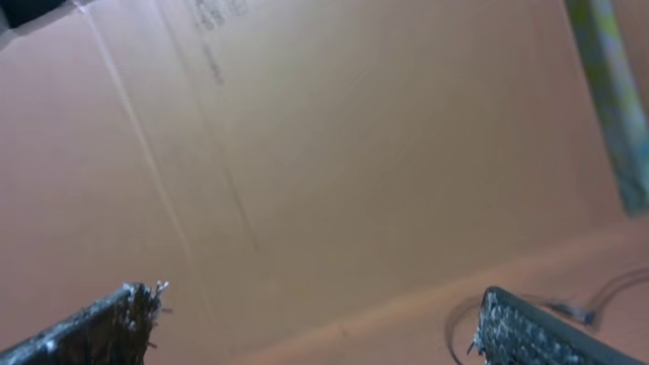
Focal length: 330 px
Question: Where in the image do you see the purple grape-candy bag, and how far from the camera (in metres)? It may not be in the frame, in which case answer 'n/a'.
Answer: n/a

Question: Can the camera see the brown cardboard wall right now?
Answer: yes

